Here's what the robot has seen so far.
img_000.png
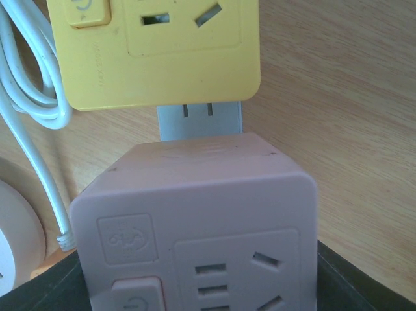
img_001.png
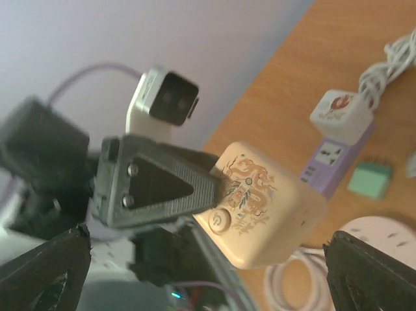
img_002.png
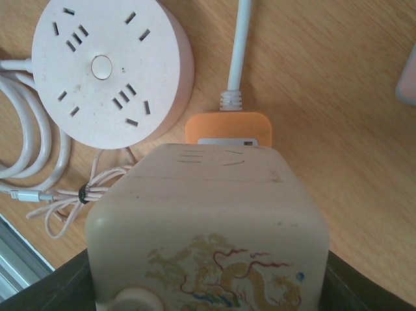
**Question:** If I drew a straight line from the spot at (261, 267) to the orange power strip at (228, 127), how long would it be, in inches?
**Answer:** About 3.5 inches.

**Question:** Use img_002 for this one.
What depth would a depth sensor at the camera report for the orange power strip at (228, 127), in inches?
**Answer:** About 5.5 inches.

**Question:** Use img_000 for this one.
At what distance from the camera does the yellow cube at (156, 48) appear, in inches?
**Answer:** About 2.7 inches.

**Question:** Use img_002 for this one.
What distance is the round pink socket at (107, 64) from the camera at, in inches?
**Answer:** About 5.9 inches.

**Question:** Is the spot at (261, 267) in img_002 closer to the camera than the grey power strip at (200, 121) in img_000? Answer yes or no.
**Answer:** Yes.

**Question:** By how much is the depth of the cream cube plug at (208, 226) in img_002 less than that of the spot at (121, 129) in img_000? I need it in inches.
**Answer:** 4.3 inches.

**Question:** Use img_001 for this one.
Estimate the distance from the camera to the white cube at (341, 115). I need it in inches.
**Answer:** About 13.5 inches.

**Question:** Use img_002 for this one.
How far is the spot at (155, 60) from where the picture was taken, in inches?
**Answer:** About 5.7 inches.

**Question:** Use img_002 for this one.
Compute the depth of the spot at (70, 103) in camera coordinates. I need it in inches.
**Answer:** About 6.4 inches.

